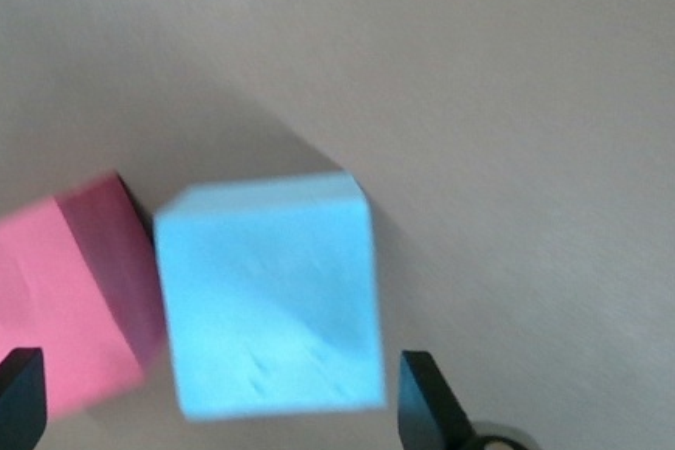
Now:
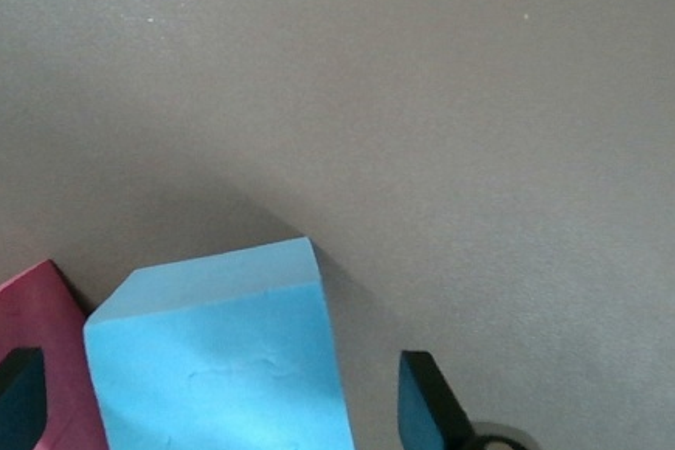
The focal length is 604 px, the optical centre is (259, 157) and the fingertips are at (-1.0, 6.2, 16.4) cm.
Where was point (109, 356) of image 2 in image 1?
[175, 247]
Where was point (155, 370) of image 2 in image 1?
[214, 264]
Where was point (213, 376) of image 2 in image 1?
[263, 275]
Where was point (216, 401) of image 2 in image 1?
[264, 296]
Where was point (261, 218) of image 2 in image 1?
[308, 151]
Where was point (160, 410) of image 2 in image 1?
[215, 300]
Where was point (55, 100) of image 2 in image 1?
[133, 29]
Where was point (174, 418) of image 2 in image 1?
[226, 308]
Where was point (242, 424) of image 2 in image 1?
[285, 318]
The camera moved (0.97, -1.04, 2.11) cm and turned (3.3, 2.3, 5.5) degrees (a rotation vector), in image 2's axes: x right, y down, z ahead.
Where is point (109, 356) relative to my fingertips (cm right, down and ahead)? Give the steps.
Same point in image 1: (175, 247)
Lens distortion: small
With the camera's turn undone = (175, 247) rotated by (-3.3, -2.3, -5.5) degrees = (160, 293)
Disparity in y = 293 - 356 = -63 px
Pixels from centre = 293 - 157 = 136 px
Depth = (focal length * move down - pixels from centre * move ahead) / disparity = (604 * (-1.04) - 136 * 2.11) / (-63) = (-628.16 - 286.96) / (-63) = -915.12 / (-63) = 14.5 cm
Right of the camera = (x - centre x) * depth / focal length = (109 - 259) * 14.5 / 604 = -3.6 cm
Down from the camera = (y - centre y) * depth / focal length = (356 - 157) * 14.5 / 604 = 4.8 cm
Offset = (right, down, depth) - fingertips = (-3.6, 4.8, 14.5) - (-1.0, 6.2, 16.4) = (-2.6, -1.4, -1.9) cm
Is that point where the fingertips would close? maybe
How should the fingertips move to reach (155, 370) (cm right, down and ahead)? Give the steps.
Same point in image 1: (214, 264)
Lens distortion: small
With the camera's turn undone = (214, 264) rotated by (-3.3, -2.3, -5.5) degrees = (201, 306)
Disparity in y = 306 - 370 = -64 px
Pixels from centre = 306 - 157 = 149 px
Depth = (focal length * move down - pixels from centre * move ahead) / disparity = (604 * (-1.04) - 149 * 2.11) / (-64) = (-628.16 - 314.39) / (-64) = -942.55 / (-64) = 14.7 cm
Right of the camera = (x - centre x) * depth / focal length = (155 - 259) * 14.7 / 604 = -2.5 cm
Down from the camera = (y - centre y) * depth / focal length = (370 - 157) * 14.7 / 604 = 5.2 cm
Offset = (right, down, depth) - fingertips = (-2.5, 5.2, 14.7) - (-1.0, 6.2, 16.4) = (-1.5, -1.0, -1.7) cm
Is that point where the fingertips would close? maybe
